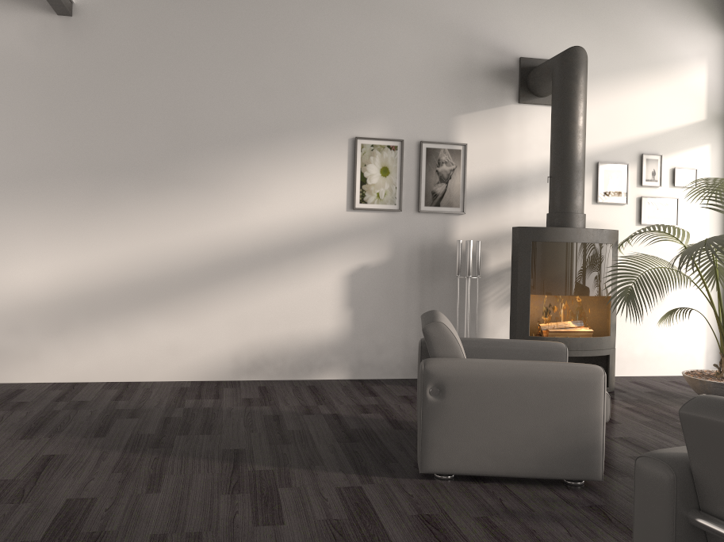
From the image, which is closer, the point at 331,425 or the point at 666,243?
the point at 331,425

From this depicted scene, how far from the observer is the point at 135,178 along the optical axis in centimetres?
526

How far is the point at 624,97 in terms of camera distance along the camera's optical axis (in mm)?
5975

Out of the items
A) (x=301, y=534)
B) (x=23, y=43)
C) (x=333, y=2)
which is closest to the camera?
(x=301, y=534)

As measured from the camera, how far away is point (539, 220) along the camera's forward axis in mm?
5868

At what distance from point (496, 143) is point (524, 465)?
327 centimetres

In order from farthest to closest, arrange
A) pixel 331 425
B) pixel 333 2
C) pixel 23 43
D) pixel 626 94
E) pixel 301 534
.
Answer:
1. pixel 626 94
2. pixel 333 2
3. pixel 23 43
4. pixel 331 425
5. pixel 301 534

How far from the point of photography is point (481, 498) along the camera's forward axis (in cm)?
300

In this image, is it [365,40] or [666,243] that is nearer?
[365,40]

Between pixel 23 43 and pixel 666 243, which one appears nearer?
pixel 23 43

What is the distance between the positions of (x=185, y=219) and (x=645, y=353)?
4.02 m

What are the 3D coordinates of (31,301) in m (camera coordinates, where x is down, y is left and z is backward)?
(0.22, 2.40, -5.16)

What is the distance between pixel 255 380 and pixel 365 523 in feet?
9.45

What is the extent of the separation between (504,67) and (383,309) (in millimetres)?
2245

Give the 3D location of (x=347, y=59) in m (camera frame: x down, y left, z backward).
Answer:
(-1.68, 0.11, -5.52)

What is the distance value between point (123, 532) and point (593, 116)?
16.2 feet

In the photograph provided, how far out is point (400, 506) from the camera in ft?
9.47

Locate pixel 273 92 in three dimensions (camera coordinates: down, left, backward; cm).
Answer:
(-139, 69, -542)

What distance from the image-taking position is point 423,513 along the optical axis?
9.23ft

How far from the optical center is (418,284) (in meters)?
5.69

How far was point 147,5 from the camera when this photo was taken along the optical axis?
5.22 m

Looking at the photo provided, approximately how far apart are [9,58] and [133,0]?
980mm

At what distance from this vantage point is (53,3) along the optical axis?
486 centimetres
